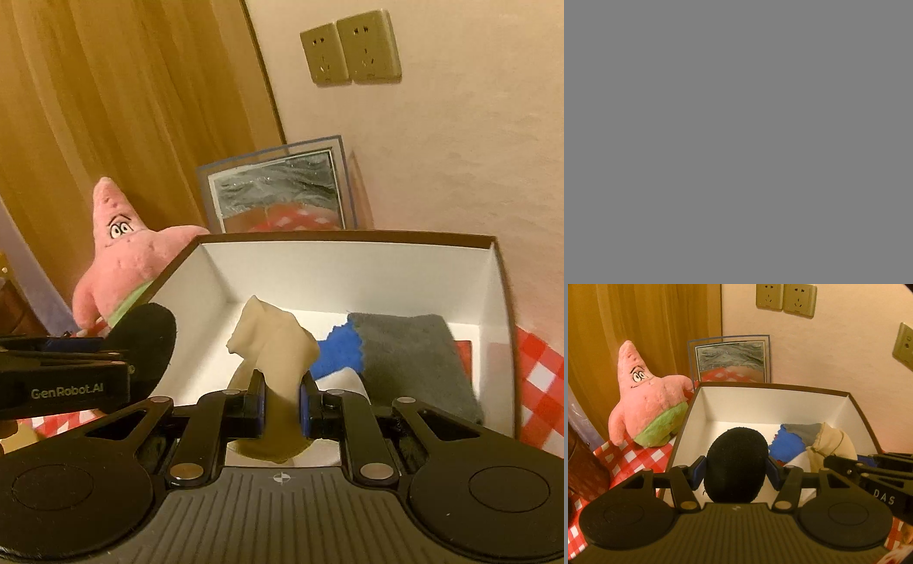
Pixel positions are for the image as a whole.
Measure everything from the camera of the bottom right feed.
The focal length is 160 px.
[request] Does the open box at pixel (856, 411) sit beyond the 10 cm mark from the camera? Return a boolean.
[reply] true
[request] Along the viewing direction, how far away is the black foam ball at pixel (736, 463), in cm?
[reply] around 12.3 cm
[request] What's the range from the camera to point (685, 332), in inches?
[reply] around 16.0 in
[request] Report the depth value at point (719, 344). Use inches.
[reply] around 14.9 in
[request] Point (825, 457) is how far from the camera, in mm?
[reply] around 153 mm
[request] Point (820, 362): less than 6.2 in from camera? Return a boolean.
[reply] false
